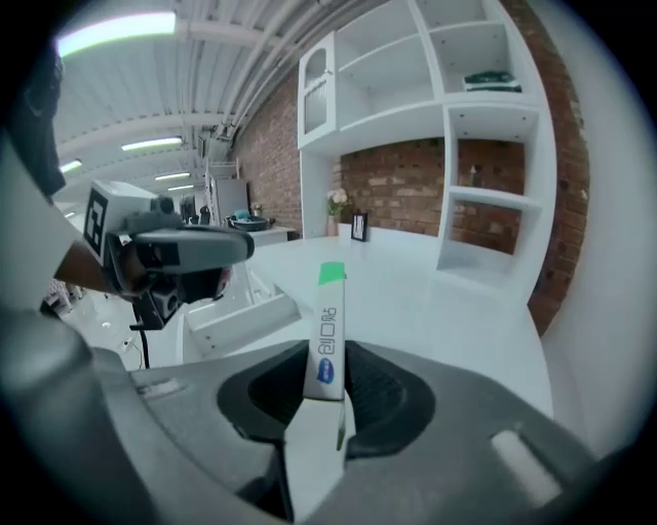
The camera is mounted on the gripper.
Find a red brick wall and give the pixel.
column 411, row 194
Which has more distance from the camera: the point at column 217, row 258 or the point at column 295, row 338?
the point at column 295, row 338
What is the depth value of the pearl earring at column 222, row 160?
not in the image
